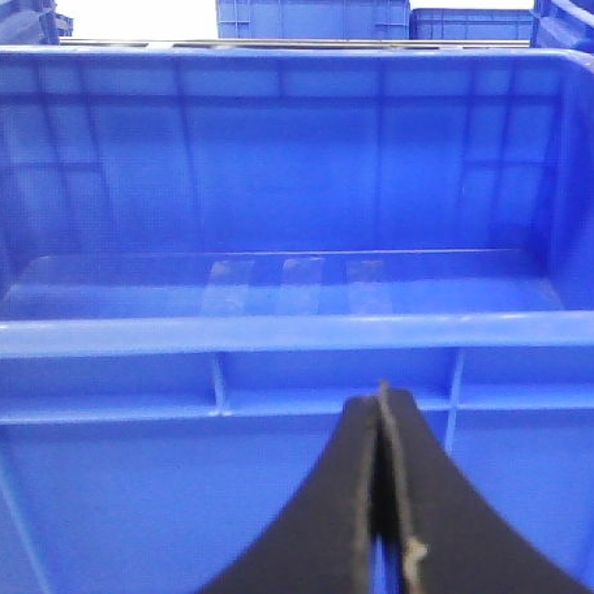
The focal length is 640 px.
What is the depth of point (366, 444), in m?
0.093
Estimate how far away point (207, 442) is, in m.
0.199
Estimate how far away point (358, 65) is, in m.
0.441
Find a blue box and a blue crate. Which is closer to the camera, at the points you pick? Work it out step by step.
Blue box: at (584, 20), depth ≈ 57.2 cm
Blue crate: at (254, 8), depth ≈ 141.4 cm
Depths: 57.2 < 141.4
Answer: blue box
